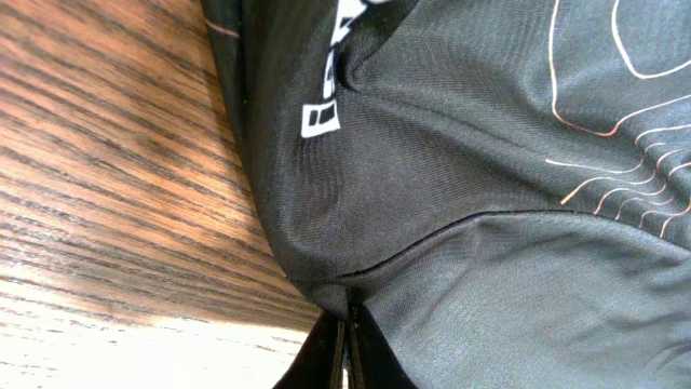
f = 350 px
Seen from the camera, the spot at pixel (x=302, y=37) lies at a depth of 0.064 metres.
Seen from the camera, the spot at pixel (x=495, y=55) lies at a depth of 0.084 metres.
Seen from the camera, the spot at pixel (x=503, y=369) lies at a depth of 0.135 metres.
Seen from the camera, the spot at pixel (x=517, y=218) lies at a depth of 0.106 metres.
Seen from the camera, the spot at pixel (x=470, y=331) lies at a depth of 0.121 metres.
